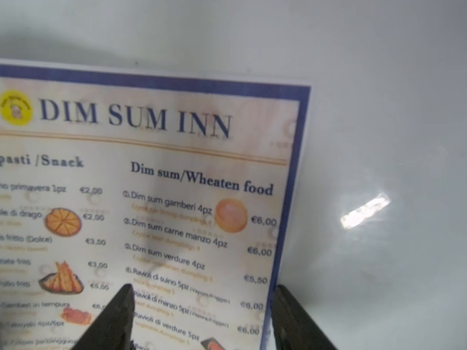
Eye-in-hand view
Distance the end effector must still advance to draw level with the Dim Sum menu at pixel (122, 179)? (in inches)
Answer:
0.8
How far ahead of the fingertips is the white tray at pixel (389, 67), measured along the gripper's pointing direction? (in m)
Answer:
0.009
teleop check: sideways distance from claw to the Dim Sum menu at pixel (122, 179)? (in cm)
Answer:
left by 3.8
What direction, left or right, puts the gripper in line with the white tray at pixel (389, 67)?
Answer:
right
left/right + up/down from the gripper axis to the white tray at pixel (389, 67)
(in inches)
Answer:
right by 2.0; up by 3.2
